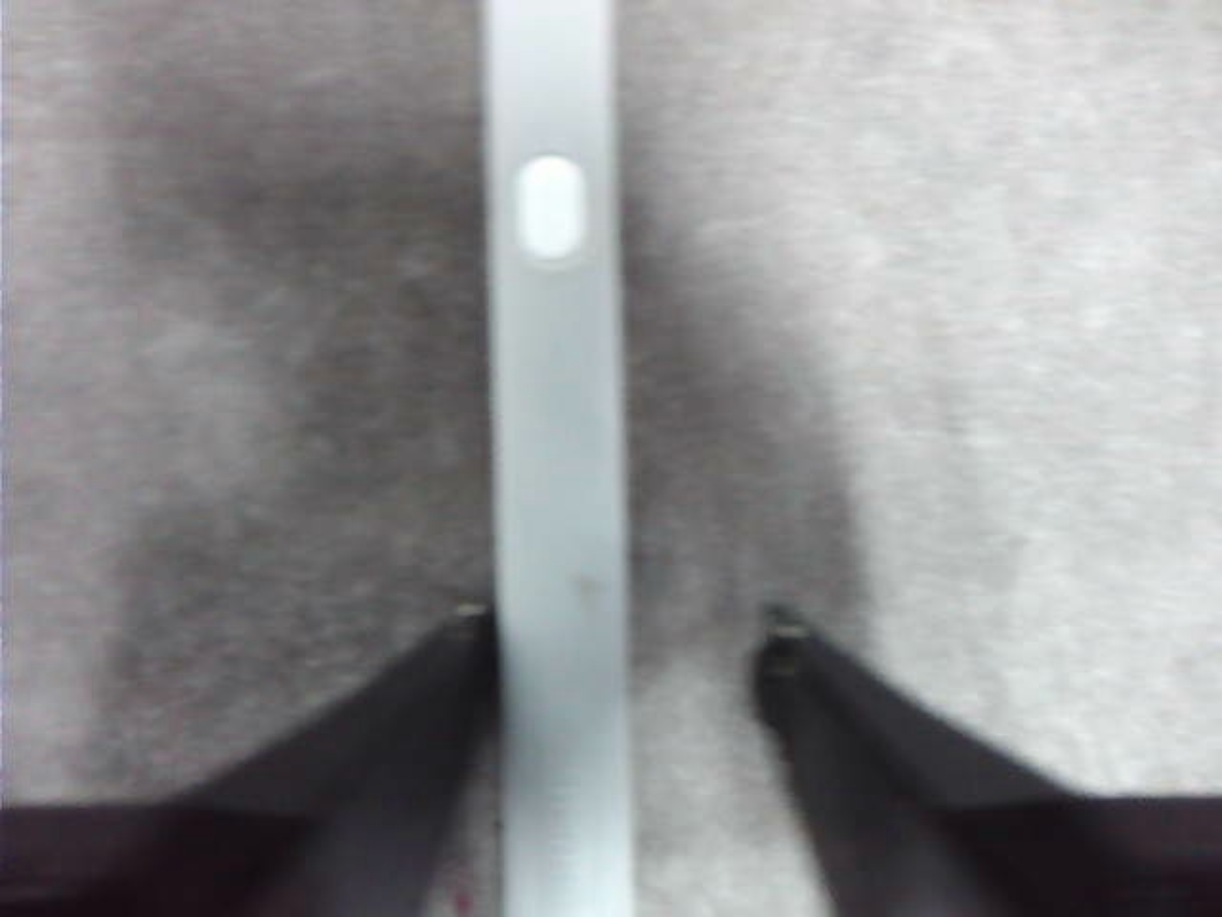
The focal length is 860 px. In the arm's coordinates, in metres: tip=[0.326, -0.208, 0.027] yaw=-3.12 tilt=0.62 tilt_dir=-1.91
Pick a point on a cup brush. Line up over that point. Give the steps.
Cup brush: pixel (552, 480)
Going straight down, the gripper lands at: (629, 667)
Offset right in the picture ≈ -0.011 m
Offset up in the picture ≈ 0.026 m
Picture right, in the arm's axes = (cos(yaw), sin(yaw)) = (cos(-3.12), sin(-3.12)) = (-1.000, -0.022)
Picture up, in the arm's axes = (-sin(yaw), cos(yaw)) = (0.022, -1.000)
Move = offset right × picture right + offset up × picture up = -0.011 × (-1.000, -0.022) + 0.026 × (0.022, -1.000) = (0.012, -0.026) m
Goal = tip + move = (0.326, -0.208) + (0.012, -0.026) = (0.338, -0.234) m
Distance to move = √(0.012² + (-0.026)²) = 0.029 m
Lined up before the move (within 0.02 m)? 0.029 ≥ 0.02, so no
